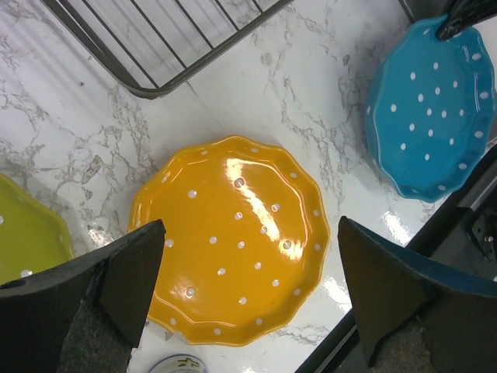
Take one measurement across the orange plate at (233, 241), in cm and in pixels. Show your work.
True span: about 19.1 cm
Edges: (210, 143), (254, 340)
Span in pixels = sqrt((254 - 210)^2 + (340 - 143)^2) = 202 px
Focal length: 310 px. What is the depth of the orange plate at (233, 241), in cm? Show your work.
Distance = focal length * true span / span in pixels = 310 * 19.1 / 202 = 29.3 cm
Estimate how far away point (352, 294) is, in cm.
12.7
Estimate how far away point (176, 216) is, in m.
0.27
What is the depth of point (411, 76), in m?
0.32
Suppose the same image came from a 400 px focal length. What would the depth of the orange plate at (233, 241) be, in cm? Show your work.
Distance = focal length * true span / span in pixels = 400 * 19.1 / 202 = 37.8 cm
